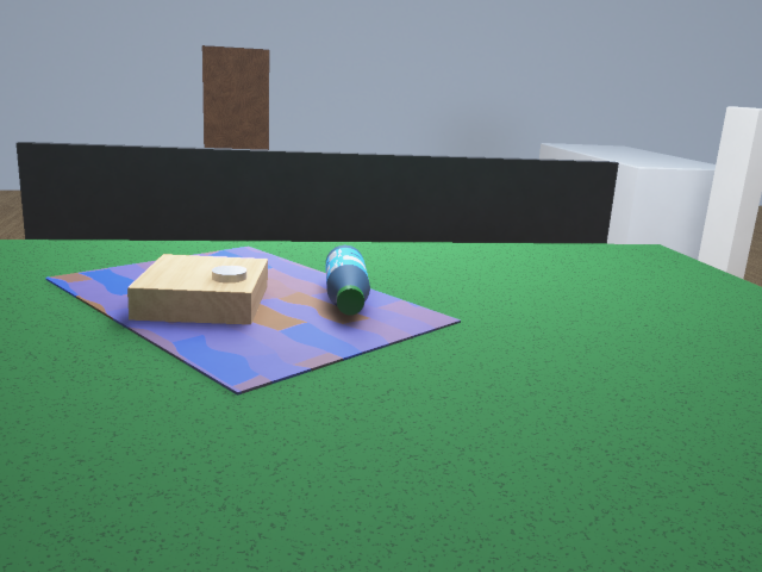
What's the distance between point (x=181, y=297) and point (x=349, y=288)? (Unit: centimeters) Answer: 17.4 cm
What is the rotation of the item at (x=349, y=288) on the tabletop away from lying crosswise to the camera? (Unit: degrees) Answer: 85°
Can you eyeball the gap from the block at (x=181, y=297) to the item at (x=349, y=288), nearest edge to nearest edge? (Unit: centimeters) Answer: 7.1 cm
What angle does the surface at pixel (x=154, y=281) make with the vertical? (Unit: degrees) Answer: 90°
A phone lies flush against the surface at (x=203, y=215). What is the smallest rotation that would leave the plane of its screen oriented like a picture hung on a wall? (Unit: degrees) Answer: 0°
